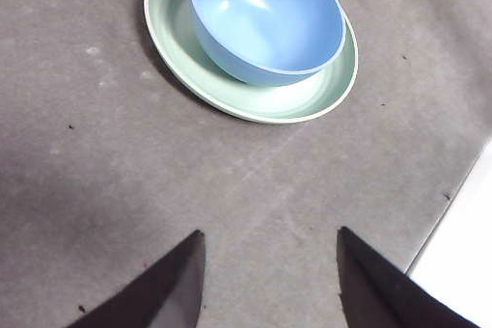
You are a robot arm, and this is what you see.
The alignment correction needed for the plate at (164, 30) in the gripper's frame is 9.0 cm left and 2.7 cm up.
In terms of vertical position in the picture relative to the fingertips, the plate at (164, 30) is further up.
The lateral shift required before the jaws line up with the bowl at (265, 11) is 0.8 cm left.
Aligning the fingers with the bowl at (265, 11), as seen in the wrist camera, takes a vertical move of 3.6 cm up.
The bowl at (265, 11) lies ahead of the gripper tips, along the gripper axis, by 33.9 cm.
